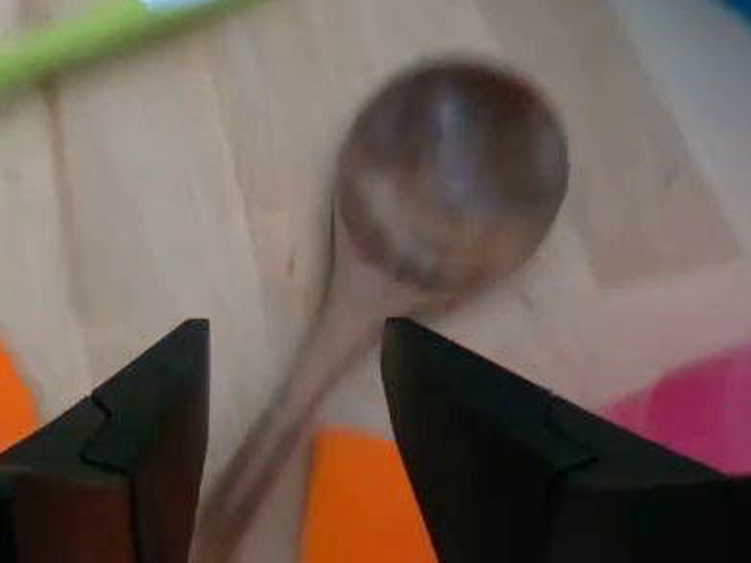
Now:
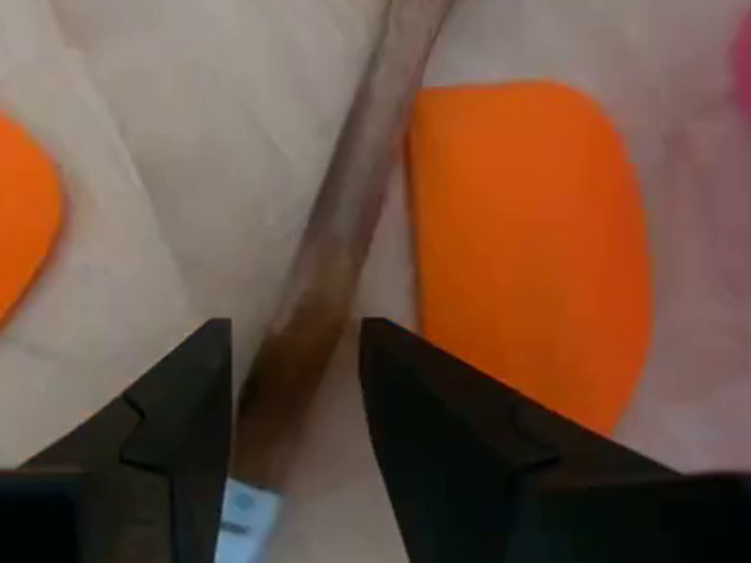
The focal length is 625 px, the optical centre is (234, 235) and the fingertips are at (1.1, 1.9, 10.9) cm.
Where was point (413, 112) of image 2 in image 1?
[319, 441]
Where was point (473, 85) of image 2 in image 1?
[362, 430]
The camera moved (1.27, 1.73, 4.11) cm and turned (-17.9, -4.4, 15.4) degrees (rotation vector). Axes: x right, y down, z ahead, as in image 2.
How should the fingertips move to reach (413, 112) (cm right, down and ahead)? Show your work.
In image 1: (319, 441)
Lens distortion: small
Without the rotation = (319, 441) rotated by (17.9, 4.4, -15.4) degrees = (388, 207)
Parallax in y = 207 − 112 = 95 px
Pixels from centre = 207 − 235 = -28 px
Depth = (focal length × move down − pixels from centre × move ahead) / parallax = (625 × 1.73 − (-28) × 4.11) / 95 = (1081.25 − (-115.08)) / 95 = 1196.33 / 95 = 12.6 cm
Right of the camera = (x − centre x) × depth / focal length = (413 − 234) × 12.6 / 625 = 3.6 cm
Down from the camera = (y − centre y) × depth / focal length = (112 − 235) × 12.6 / 625 = -2.5 cm
Offset = (right, down, depth) − fingertips = (3.6, -2.5, 12.6) − (1.1, 1.9, 10.9) = (2.5, -4.4, 1.7) cm
Between the fingers? no
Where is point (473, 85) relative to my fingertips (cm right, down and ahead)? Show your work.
In image 1: (362, 430)
Lens distortion: small
Without the rotation = (362, 430) rotated by (17.9, 4.4, -15.4) degrees = (428, 187)
Parallax in y = 187 − 85 = 102 px
Pixels from centre = 187 − 235 = -48 px
Depth = (focal length × move down − pixels from centre × move ahead) / parallax = (625 × 1.73 − (-48) × 4.11) / 102 = (1081.25 − (-197.28)) / 102 = 1278.53 / 102 = 12.5 cm
Right of the camera = (x − centre x) × depth / focal length = (473 − 234) × 12.5 / 625 = 4.8 cm
Down from the camera = (y − centre y) × depth / focal length = (85 − 235) × 12.5 / 625 = -3.0 cm
Offset = (right, down, depth) − fingertips = (4.8, -3.0, 12.5) − (1.1, 1.9, 10.9) = (3.7, -4.9, 1.6) cm
Between the fingers? no
